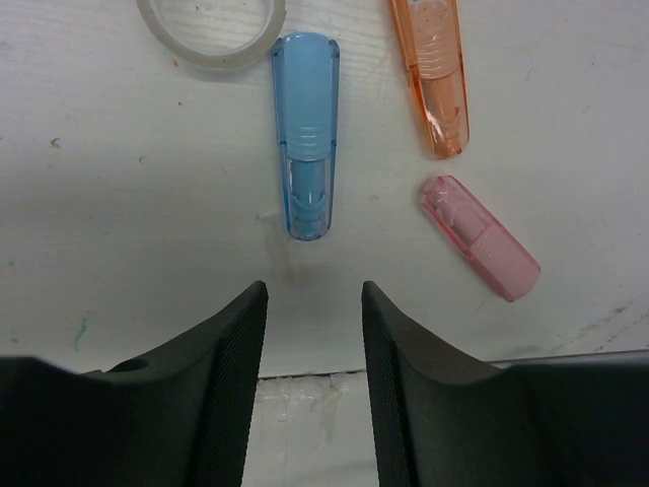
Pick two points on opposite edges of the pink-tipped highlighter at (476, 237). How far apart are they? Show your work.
Physical size ≈ 2.3 cm
Edge pixels: (461, 251), (496, 220)
Apparent size = √((496 - 461)² + (251 - 220)²) = 47 px
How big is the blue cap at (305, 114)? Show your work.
Physical size ≈ 8.4 cm
Edge pixels: (305, 32), (305, 239)
Apparent size = 239 - 32 = 207 px
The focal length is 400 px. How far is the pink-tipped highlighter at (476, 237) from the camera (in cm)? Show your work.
Depth = focal length × physical size / apparent size = 400 × 2.3 / 47 = 19.6 cm
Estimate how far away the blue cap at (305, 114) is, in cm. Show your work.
Depth = focal length × physical size / apparent size = 400 × 8.4 / 207 = 16.2 cm
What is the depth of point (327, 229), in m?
0.18
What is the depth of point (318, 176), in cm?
16.9
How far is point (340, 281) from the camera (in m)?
0.20
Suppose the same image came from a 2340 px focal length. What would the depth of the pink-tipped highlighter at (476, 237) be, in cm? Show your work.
Depth = focal length × physical size / apparent size = 2340 × 2.3 / 47 = 114.5 cm
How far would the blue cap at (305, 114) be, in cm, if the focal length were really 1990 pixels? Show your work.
Depth = focal length × physical size / apparent size = 1990 × 8.4 / 207 = 80.8 cm
